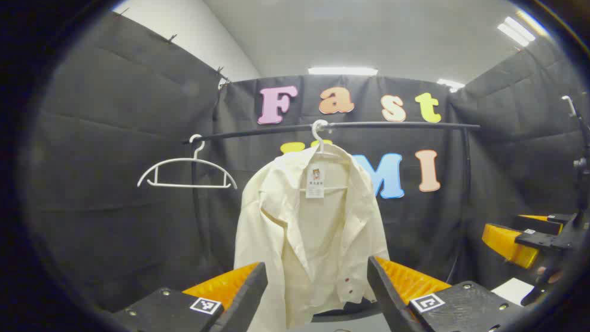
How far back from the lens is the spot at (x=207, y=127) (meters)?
The camera is 1.36 metres from the spot at (x=207, y=127).
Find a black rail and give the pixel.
(x=385, y=125)
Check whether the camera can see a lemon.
No
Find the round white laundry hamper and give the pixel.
I don't see a round white laundry hamper.
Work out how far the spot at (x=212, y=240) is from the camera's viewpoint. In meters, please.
Approximately 1.30 metres.
